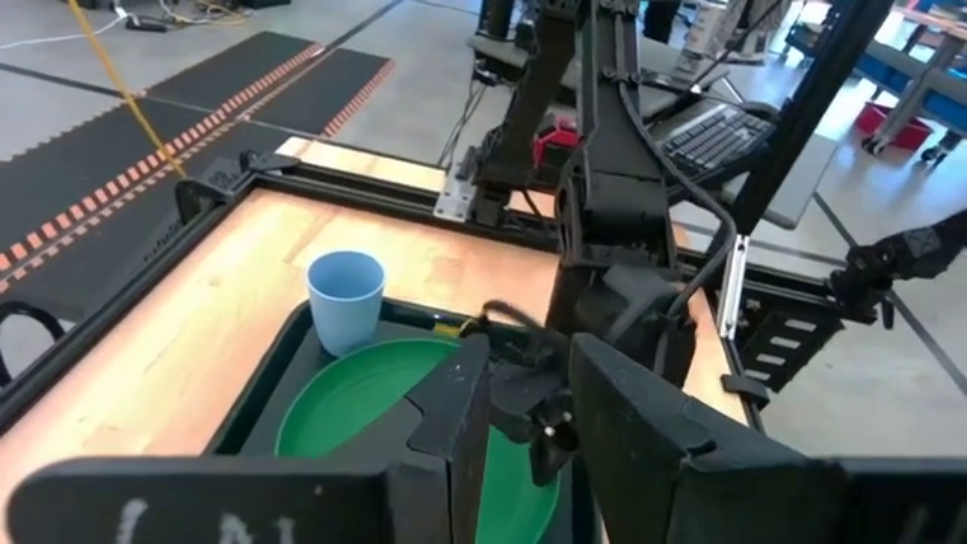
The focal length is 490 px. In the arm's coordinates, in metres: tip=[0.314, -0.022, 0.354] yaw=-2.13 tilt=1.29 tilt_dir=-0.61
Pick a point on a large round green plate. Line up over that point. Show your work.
Large round green plate: at (367, 380)
Spot straight below the gripper: below the picture
Gap right in the picture ≈ -0.077 m
Gap up in the picture ≈ 0.274 m
Picture right, in the arm's axes = (cos(yaw), sin(yaw)) = (cos(-2.13), sin(-2.13)) = (-0.531, -0.848)
Picture up, in the arm's axes = (-sin(yaw), cos(yaw)) = (0.848, -0.531)
Move = gap right × picture right + gap up × picture up = -0.077 × (-0.531, -0.848) + 0.274 × (0.848, -0.531) = (0.273, -0.080) m
New position = tip + move = (0.314, -0.022) + (0.273, -0.080) = (0.587, -0.102) m
Length of the move = √(0.273² + (-0.080)²) = 0.284 m
Lined up before moving (within 0.02 m)? 0.284 ≥ 0.02, so no
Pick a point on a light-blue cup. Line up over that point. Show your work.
Light-blue cup: at (343, 274)
Spot straight below the gripper: below the picture
Gap right in the picture ≈ -0.120 m
Gap up in the picture ≈ 0.347 m
Picture right, in the arm's axes = (cos(yaw), sin(yaw)) = (cos(-2.13), sin(-2.13)) = (-0.531, -0.848)
Picture up, in the arm's axes = (-sin(yaw), cos(yaw)) = (0.848, -0.531)
Move = gap right × picture right + gap up × picture up = -0.120 × (-0.531, -0.848) + 0.347 × (0.848, -0.531) = (0.358, -0.082) m
New position = tip + move = (0.314, -0.022) + (0.358, -0.082) = (0.672, -0.104) m
Length of the move = √(0.358² + (-0.082)²) = 0.367 m
Lined up before moving (within 0.02 m)? 0.367 ≥ 0.02, so no
